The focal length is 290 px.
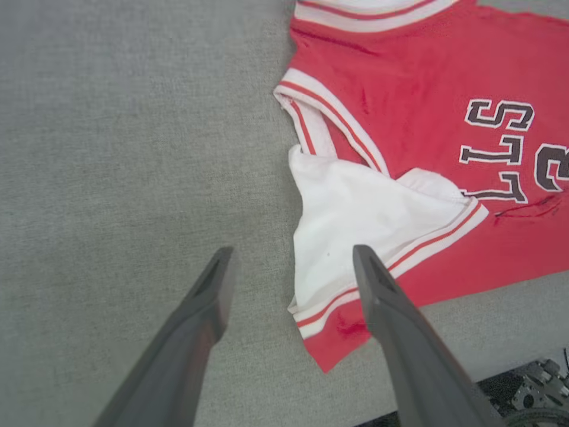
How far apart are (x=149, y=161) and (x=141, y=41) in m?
0.08

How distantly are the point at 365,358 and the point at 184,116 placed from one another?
0.682 ft

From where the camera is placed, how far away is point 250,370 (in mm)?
196

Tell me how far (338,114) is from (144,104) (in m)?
0.13

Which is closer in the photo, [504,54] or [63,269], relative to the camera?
[63,269]

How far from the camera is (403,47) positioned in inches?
8.25

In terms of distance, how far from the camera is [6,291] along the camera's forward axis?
0.17 metres

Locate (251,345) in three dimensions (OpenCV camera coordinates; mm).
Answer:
(-21, 87, 195)

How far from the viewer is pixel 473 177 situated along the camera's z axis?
0.22m

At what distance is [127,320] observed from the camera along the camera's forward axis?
0.592 ft

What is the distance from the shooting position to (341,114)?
19.6cm

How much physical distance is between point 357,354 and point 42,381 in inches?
7.78

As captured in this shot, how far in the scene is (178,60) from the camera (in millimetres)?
193

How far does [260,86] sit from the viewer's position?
0.20 metres

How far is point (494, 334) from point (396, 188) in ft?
0.53

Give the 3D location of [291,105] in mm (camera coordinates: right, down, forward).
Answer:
(5, -74, 197)

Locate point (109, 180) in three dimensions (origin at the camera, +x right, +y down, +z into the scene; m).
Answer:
(-0.106, -0.020, 0.181)

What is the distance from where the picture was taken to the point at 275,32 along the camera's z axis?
0.20 metres

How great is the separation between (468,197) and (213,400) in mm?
230
